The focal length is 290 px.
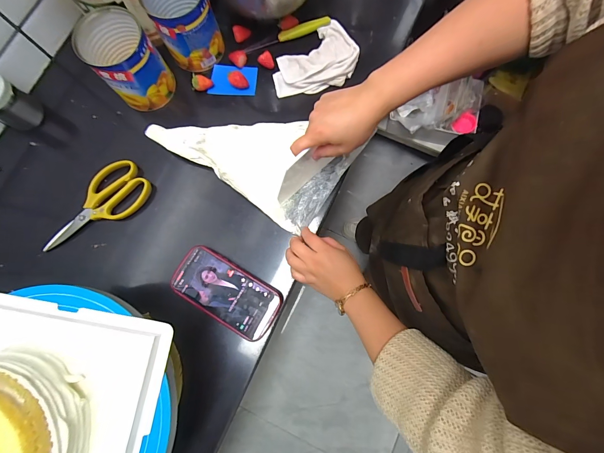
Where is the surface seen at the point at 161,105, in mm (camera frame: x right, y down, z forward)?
(-252, -218, 526)

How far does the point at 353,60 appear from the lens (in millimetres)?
513

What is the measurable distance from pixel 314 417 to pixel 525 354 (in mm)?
1195

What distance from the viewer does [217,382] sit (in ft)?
1.483

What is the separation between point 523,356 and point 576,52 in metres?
0.205

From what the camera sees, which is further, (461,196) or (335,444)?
(335,444)

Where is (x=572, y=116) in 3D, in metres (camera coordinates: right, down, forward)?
(0.170, -0.069, 0.184)

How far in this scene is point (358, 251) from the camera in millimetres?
1241

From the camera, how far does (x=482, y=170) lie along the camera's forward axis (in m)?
0.274

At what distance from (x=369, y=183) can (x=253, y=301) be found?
0.986 m

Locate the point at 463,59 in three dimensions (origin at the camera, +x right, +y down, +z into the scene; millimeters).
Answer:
(164, -170, 298)

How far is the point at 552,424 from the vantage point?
0.516 feet

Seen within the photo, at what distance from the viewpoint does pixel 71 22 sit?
0.534 m

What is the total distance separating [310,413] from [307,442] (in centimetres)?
9.8

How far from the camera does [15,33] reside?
1.629 feet

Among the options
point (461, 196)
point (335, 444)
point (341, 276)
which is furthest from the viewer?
point (335, 444)

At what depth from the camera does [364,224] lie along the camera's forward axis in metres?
1.182

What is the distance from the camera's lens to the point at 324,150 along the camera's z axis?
1.282 feet

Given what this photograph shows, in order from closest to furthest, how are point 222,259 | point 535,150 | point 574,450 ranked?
point 574,450, point 535,150, point 222,259

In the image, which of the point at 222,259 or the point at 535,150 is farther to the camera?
the point at 222,259

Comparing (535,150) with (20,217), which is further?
(20,217)

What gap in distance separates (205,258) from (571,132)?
43.5 centimetres

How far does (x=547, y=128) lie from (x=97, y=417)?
472 millimetres
